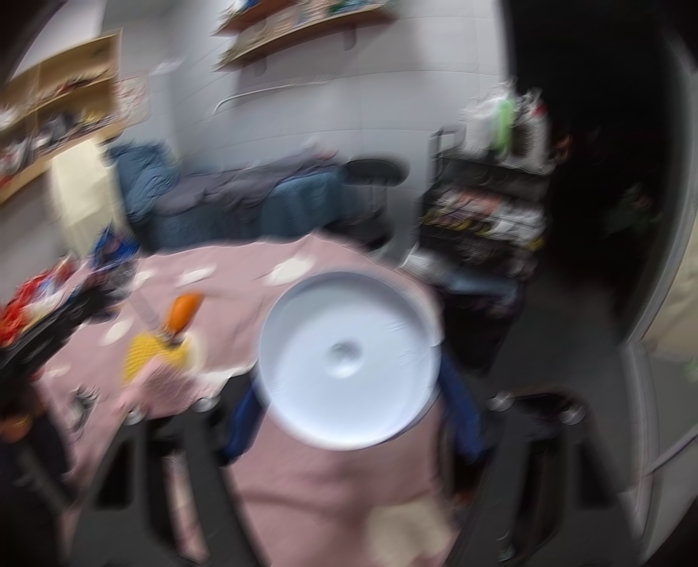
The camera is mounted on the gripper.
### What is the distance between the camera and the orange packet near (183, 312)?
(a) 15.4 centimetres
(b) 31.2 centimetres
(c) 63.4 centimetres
b

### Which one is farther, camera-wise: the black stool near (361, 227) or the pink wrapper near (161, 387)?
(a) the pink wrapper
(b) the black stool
b

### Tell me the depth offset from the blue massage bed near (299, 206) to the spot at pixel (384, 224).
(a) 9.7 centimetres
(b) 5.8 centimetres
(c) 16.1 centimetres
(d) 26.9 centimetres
c

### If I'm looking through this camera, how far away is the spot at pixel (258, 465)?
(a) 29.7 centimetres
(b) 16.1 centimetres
b

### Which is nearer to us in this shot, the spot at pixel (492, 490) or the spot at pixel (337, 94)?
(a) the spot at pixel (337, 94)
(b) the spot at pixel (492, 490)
b

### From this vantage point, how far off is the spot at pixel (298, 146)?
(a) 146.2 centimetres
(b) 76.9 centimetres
a

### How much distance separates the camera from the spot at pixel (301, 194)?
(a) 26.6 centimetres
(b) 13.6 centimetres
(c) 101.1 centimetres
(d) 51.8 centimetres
c

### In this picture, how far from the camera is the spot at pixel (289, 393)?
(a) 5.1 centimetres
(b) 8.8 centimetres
b

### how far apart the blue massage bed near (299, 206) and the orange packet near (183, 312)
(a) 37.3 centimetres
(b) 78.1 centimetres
b

